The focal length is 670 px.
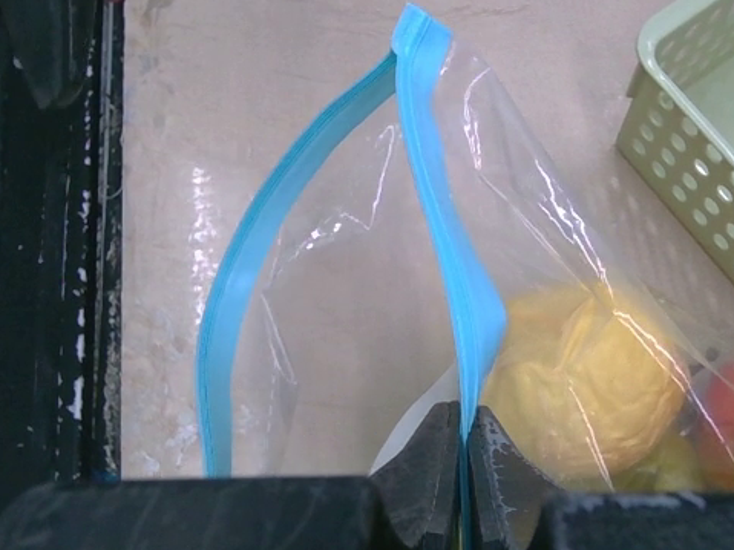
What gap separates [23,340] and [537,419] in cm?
23.8

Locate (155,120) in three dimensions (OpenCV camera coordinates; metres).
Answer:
(-0.106, -0.080, 0.358)

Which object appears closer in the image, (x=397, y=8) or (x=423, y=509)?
(x=423, y=509)

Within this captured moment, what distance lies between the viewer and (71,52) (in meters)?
0.156

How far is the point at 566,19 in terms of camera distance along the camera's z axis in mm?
349

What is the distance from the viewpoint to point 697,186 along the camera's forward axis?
0.901 feet

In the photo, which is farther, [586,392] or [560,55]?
[560,55]

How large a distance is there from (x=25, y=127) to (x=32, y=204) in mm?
42

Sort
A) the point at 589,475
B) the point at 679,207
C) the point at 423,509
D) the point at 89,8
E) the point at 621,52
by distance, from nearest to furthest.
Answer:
the point at 423,509
the point at 89,8
the point at 589,475
the point at 679,207
the point at 621,52

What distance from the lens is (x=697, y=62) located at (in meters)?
0.303

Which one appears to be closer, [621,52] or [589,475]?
[589,475]

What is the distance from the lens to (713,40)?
0.949 ft

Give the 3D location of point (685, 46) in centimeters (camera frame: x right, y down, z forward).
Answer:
(14.2, -10.2, 27.5)

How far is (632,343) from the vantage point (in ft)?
0.735

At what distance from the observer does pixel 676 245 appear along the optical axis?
1.019 ft

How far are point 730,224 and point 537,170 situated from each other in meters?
0.099

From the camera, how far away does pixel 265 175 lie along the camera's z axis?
34.4 centimetres

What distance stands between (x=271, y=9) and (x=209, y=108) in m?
0.066

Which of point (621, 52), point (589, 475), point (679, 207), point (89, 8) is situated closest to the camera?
point (89, 8)

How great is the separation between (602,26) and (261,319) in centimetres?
23.8

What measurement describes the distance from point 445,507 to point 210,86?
316 mm

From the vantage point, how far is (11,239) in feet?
1.122

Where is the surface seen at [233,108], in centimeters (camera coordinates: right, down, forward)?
(-6.7, -8.7, 35.5)
